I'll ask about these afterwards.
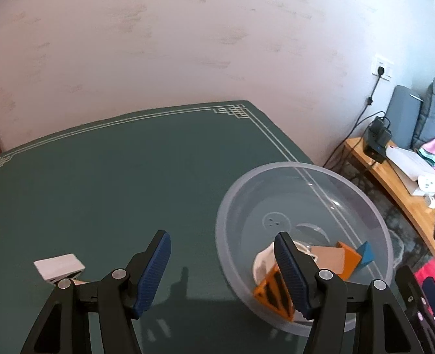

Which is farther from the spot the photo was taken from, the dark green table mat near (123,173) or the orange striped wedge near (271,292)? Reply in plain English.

Comparing the dark green table mat near (123,173) with the orange striped wedge near (271,292), the object at greater depth is the dark green table mat.

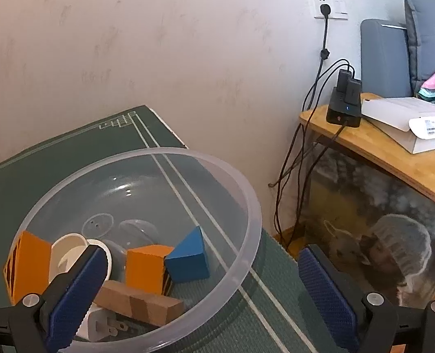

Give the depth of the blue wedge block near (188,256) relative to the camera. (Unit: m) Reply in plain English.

The distance from the camera to the blue wedge block near (188,256) comes out to 0.156 m.

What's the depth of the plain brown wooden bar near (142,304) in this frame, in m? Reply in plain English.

By my estimate, the plain brown wooden bar near (142,304) is 0.131 m from the camera.

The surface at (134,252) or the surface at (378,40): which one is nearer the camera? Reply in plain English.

Of the surface at (134,252) and the surface at (378,40), nearest the camera position is the surface at (134,252).

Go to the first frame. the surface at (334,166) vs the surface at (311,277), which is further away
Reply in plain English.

Of the surface at (334,166) and the surface at (311,277), the one farther from the camera is the surface at (334,166).

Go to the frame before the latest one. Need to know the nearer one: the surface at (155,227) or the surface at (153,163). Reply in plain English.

Depth-wise, of the surface at (155,227) and the surface at (153,163), the nearer is the surface at (155,227).

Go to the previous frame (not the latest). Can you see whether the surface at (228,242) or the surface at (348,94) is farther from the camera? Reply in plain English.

Of the pair the surface at (228,242) and the surface at (348,94), the one farther out is the surface at (348,94).

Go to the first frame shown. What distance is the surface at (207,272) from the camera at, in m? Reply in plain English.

By my estimate, the surface at (207,272) is 0.187 m from the camera.

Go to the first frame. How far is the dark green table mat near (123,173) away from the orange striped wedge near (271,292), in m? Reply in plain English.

A string stretched from the dark green table mat near (123,173) to the orange striped wedge near (271,292) would measure 0.260 m.

